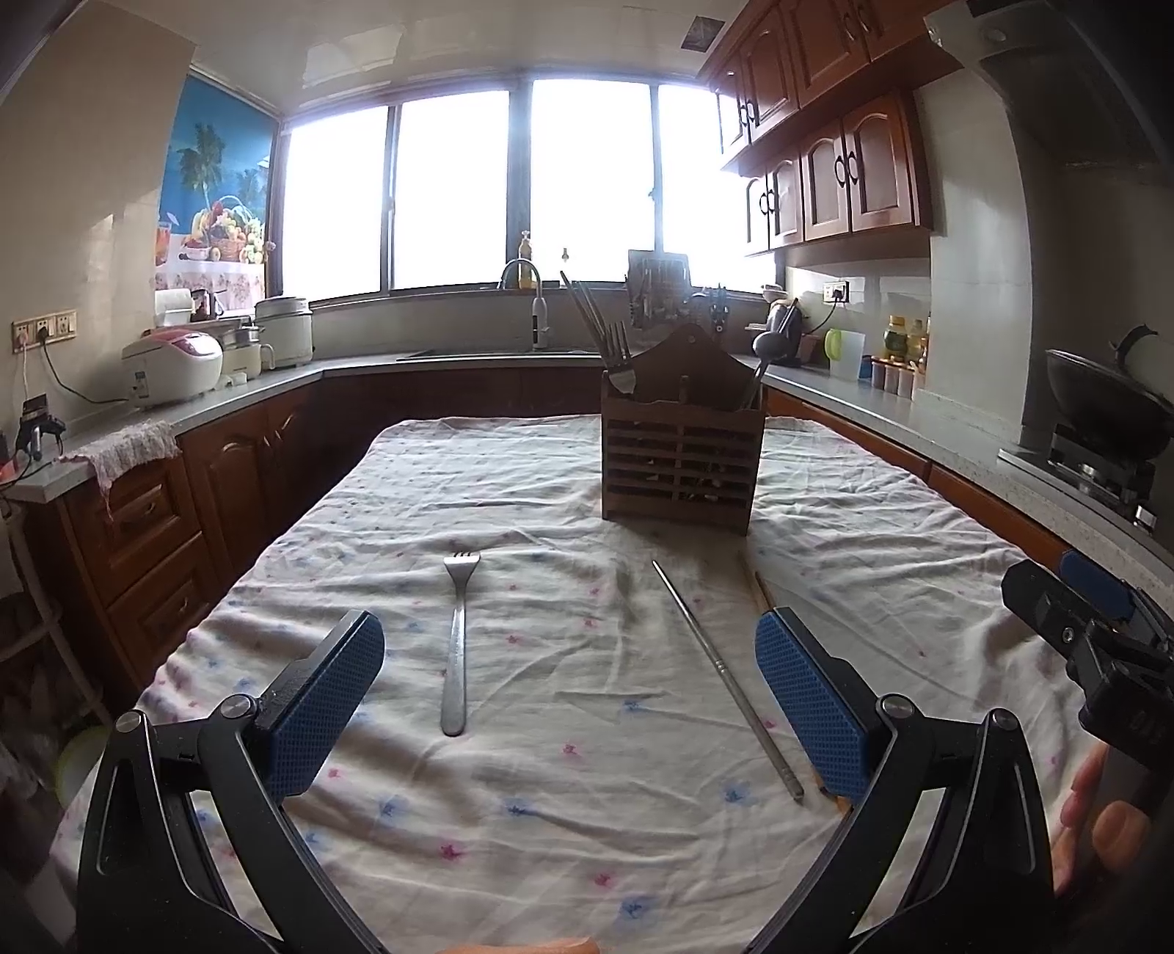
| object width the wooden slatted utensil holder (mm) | 144 |
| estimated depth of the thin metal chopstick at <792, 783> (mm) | 156 |
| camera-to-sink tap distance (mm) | 1760 |
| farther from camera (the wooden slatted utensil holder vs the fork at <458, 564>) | wooden slatted utensil holder |
